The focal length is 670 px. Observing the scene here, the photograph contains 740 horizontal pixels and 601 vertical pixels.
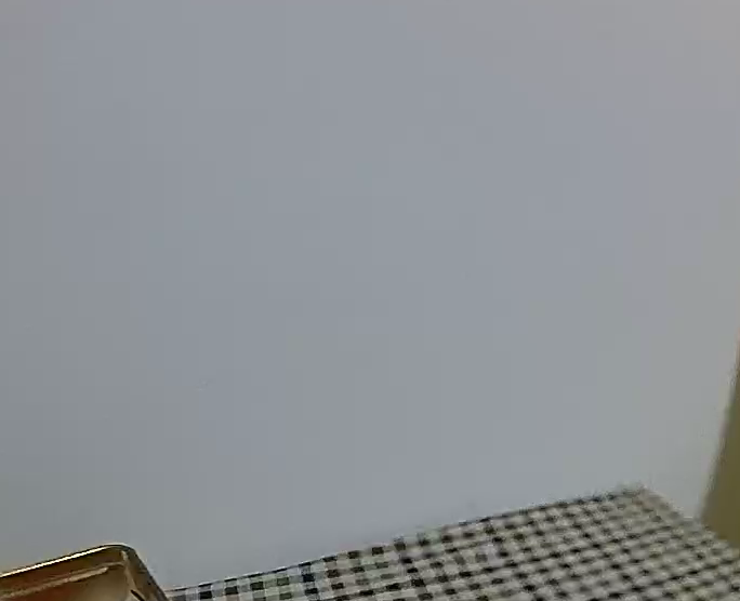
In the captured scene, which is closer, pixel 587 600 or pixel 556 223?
pixel 587 600

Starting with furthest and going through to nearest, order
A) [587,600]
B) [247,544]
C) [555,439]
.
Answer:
[555,439], [247,544], [587,600]

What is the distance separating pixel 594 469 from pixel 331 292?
0.702 ft

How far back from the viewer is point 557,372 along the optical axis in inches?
15.02

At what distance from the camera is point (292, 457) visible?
0.332 metres

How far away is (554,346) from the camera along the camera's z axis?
1.238ft

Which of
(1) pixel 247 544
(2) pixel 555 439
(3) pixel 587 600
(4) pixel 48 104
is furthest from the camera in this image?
(2) pixel 555 439

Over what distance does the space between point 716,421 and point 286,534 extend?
326 millimetres

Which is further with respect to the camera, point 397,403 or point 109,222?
point 397,403

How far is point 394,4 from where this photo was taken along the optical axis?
1.012 ft

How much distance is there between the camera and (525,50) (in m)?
0.336

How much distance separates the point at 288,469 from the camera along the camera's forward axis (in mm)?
332

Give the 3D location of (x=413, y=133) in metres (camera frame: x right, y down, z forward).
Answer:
(0.023, -0.084, 0.325)

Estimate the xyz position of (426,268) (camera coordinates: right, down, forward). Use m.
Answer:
(0.029, -0.017, 0.341)

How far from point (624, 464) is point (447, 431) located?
5.64 inches

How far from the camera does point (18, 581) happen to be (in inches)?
9.53

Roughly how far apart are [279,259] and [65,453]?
14.0 cm

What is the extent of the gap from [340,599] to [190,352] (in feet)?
0.472

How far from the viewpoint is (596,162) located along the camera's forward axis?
1.195 feet

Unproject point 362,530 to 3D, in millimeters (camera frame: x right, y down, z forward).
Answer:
(-2, 127, 354)

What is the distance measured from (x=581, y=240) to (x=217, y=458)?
9.27 inches

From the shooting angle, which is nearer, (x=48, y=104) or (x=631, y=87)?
(x=48, y=104)

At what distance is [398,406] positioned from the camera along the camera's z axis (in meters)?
0.349
